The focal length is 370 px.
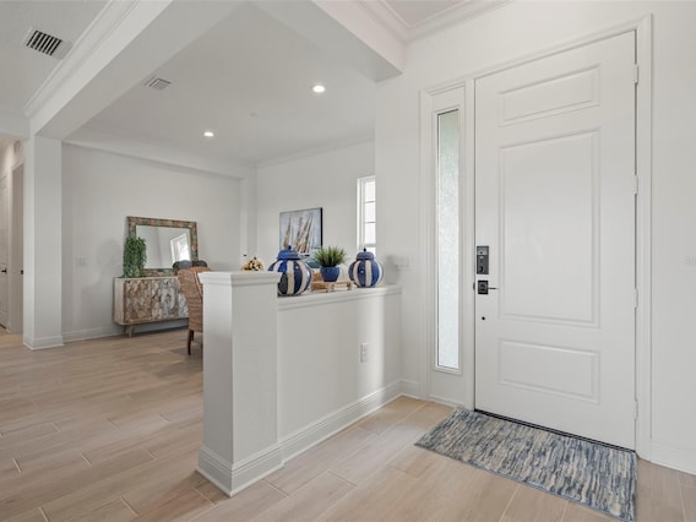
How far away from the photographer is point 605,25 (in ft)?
7.45

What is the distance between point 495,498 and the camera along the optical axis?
5.82 ft

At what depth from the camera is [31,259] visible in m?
4.65

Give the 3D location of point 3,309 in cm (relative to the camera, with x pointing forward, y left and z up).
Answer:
(615, 584, -82)

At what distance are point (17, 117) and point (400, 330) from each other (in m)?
5.35

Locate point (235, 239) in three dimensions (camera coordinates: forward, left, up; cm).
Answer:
(722, 219, 42)

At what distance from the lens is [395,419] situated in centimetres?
261

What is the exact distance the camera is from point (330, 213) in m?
6.16

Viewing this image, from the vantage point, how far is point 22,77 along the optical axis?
3.71 m

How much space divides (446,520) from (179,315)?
513cm

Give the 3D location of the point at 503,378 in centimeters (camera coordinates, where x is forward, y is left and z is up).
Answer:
(264, -108, -82)

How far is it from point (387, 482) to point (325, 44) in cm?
280

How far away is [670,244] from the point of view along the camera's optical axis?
6.81 ft

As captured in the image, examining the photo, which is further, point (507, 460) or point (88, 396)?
point (88, 396)

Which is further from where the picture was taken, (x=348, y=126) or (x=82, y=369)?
(x=348, y=126)

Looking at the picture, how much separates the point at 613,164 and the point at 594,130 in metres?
0.24

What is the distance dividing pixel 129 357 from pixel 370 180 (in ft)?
13.2

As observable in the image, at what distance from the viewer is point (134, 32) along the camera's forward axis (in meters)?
2.61

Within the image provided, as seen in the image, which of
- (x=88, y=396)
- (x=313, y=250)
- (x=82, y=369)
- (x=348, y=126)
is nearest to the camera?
(x=88, y=396)

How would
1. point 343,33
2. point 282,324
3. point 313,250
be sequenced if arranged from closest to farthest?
point 282,324 → point 343,33 → point 313,250

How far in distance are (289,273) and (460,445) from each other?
144cm

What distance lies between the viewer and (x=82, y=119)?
4107mm

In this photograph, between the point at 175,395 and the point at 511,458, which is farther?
the point at 175,395
